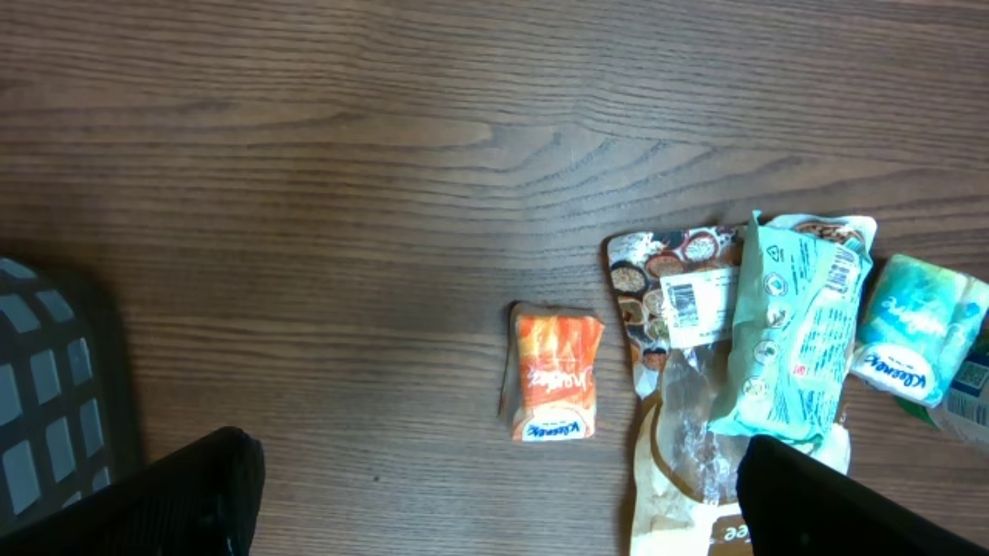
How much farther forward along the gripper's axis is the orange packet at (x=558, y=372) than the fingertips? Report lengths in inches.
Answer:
6.0 inches
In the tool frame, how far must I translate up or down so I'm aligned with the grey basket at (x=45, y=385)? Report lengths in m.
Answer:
down 0.062 meters
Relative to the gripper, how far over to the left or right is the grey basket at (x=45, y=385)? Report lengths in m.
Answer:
left 0.192 meters
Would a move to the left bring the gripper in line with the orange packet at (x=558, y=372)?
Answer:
no
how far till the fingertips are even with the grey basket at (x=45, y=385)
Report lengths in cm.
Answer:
9.9 centimeters
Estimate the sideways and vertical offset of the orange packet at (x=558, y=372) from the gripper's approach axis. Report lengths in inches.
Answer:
right 1.4 inches and down 3.7 inches
